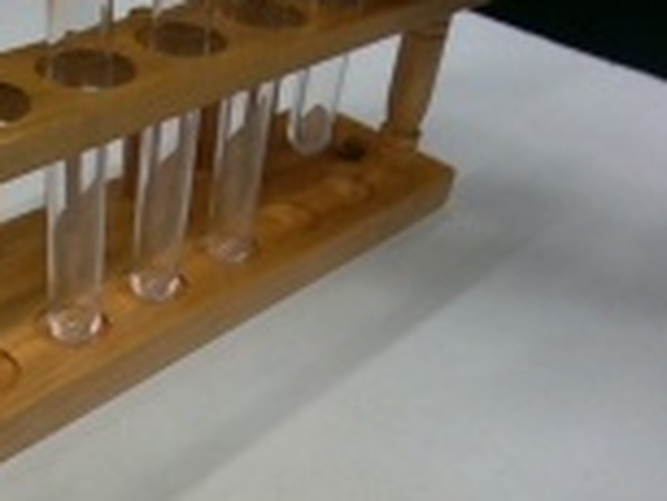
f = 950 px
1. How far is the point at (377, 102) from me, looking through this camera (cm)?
42.6 centimeters.
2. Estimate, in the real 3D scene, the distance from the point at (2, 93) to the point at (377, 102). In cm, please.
About 25.0 centimeters.
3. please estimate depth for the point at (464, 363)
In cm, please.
Its depth is about 28.7 centimeters.
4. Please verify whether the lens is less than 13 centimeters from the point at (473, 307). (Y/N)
N
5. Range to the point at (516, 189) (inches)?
The point at (516, 189) sits about 15.1 inches away.
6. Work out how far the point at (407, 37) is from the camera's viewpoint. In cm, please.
About 32.1 centimeters from the camera.
